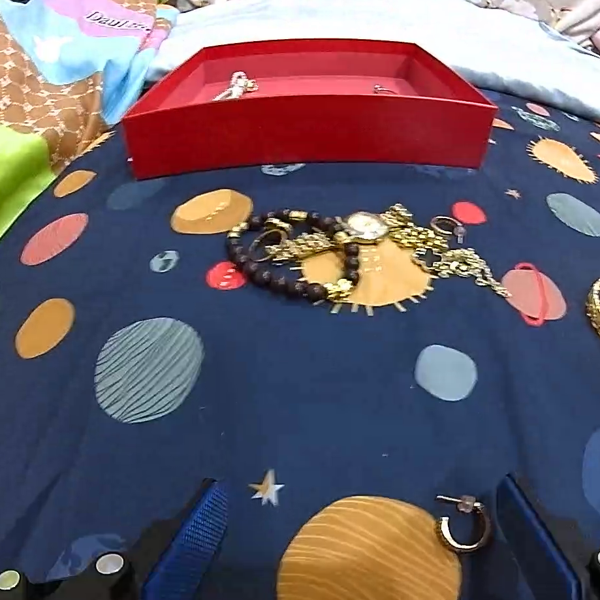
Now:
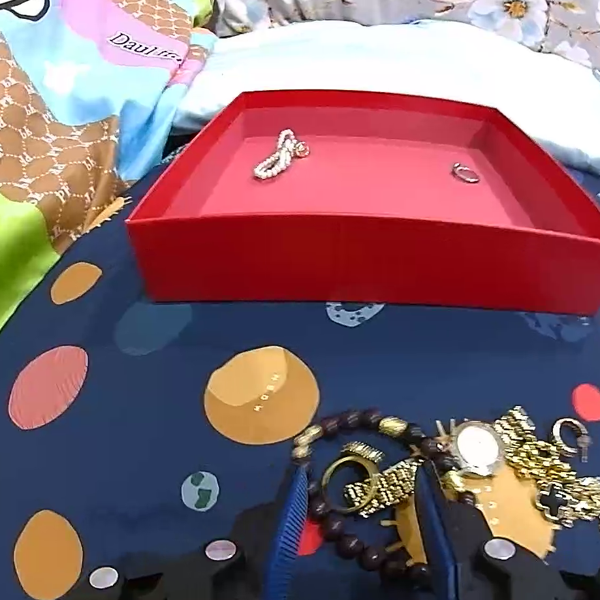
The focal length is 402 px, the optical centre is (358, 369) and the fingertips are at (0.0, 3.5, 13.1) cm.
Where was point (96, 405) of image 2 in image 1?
[90, 240]
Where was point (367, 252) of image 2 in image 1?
[288, 123]
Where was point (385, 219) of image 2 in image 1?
[297, 97]
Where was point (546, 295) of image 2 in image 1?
[431, 149]
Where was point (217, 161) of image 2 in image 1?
[184, 97]
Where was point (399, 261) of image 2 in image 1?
[311, 127]
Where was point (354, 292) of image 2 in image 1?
[282, 156]
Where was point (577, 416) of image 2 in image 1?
[455, 217]
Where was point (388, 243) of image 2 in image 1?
[302, 114]
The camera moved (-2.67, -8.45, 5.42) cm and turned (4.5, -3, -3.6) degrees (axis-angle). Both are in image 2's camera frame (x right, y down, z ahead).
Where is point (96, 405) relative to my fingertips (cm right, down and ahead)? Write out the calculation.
In image 1: (90, 240)
Lens distortion: too large to triangulate
Depth by eye ≈ 14.4 cm
Right of the camera ≈ -11.1 cm
Down from the camera ≈ 1.5 cm
From the fingertips = (right, down, depth) − fingertips = (-11.1, 1.5, 14.4) − (0.0, 3.5, 13.1) = (-11.1, -2.0, 1.3) cm
Between the fingers? no
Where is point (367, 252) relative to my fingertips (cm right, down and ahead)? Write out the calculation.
In image 1: (288, 123)
Lens distortion: too large to triangulate
Depth by eye ≈ 16.5 cm
Right of the camera = (x − centre x) × depth / focal length = (367 − 358) × 16.5 / 402 = 0.4 cm
Down from the camera = (y − centre y) × depth / focal length = (252 − 369) × 16.5 / 402 = -4.8 cm
From the fingertips = (right, down, depth) − fingertips = (0.4, -4.8, 16.5) − (0.0, 3.5, 13.1) = (0.4, -8.3, 3.4) cm
Between the fingers? no
